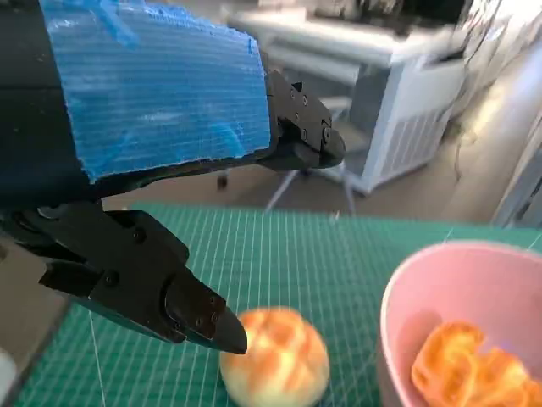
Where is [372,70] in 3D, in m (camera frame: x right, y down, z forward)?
(0.375, -0.494, 1.212)

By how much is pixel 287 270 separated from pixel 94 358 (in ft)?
0.604

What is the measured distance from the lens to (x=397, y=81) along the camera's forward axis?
1.210 m

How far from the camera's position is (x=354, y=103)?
131.7 cm

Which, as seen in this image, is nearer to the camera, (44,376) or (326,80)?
(44,376)

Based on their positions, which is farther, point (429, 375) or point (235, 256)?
point (235, 256)

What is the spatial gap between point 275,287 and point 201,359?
9.7 cm

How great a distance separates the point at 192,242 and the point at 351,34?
43.74 inches

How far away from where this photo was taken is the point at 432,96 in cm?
142.9

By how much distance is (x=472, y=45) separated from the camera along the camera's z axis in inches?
58.92

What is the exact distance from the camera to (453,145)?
2055mm

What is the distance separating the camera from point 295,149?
114 mm

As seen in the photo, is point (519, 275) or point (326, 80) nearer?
point (519, 275)

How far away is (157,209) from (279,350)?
0.254 metres

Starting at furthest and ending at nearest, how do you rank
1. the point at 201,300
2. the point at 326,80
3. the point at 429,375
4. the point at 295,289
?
the point at 326,80, the point at 295,289, the point at 429,375, the point at 201,300

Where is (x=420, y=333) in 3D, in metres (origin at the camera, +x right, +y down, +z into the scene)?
(0.114, 0.097, 0.251)

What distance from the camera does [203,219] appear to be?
40.0 centimetres

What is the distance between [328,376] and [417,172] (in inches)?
67.02

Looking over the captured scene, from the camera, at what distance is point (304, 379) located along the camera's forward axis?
21.4 centimetres

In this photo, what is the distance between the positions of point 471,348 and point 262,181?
140.8 cm

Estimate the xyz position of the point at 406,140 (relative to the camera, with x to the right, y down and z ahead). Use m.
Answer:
(0.616, -0.295, 1.499)

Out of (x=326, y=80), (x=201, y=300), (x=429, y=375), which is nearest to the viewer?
(x=201, y=300)

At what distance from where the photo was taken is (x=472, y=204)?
5.001 feet
